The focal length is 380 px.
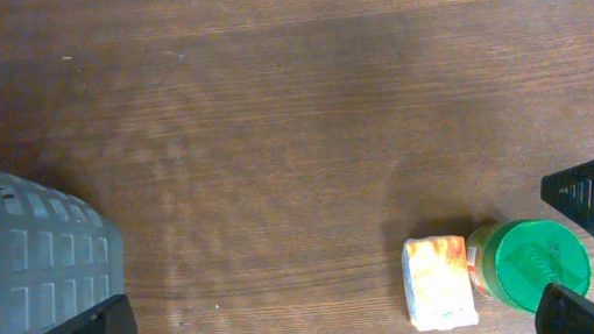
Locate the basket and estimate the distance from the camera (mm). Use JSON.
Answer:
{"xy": [12, 261], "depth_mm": 229}

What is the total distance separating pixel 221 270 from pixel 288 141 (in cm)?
14.1

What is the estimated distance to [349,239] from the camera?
353 millimetres

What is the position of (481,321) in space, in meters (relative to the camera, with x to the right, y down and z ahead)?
(0.166, 0.139, 0.321)

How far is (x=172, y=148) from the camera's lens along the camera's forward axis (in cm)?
39.7

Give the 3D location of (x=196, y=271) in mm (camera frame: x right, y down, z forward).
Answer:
(-96, 101, 367)

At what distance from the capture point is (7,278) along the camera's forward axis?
22.4 cm

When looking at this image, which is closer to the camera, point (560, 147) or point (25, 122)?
point (560, 147)

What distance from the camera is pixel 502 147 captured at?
35.0cm

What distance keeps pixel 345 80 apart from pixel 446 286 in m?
0.219

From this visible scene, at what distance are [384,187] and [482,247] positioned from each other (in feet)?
0.350

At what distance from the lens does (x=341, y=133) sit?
37.6 centimetres

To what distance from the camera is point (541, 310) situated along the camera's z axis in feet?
0.260

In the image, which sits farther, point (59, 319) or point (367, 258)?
point (367, 258)

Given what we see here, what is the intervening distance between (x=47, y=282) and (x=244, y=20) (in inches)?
11.92

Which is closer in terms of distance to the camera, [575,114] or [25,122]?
[575,114]

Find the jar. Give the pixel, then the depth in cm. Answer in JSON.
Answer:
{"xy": [536, 267], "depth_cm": 24.8}

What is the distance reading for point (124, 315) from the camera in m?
0.093

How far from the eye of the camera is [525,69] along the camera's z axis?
0.363 m
